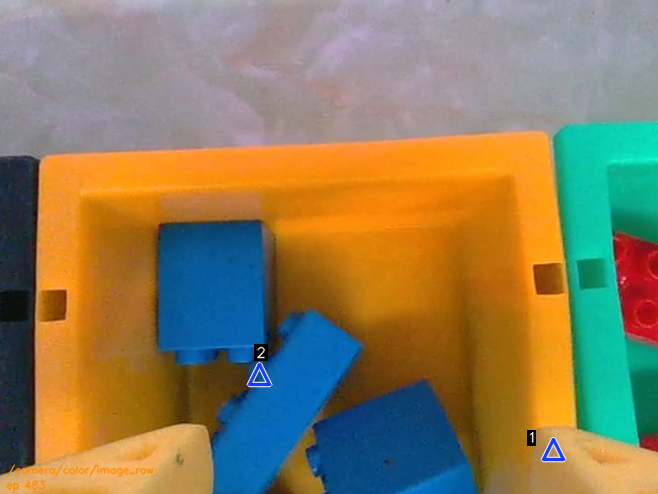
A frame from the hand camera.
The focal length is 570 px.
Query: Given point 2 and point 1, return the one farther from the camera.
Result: point 2
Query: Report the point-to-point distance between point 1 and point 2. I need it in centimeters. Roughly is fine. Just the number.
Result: 11
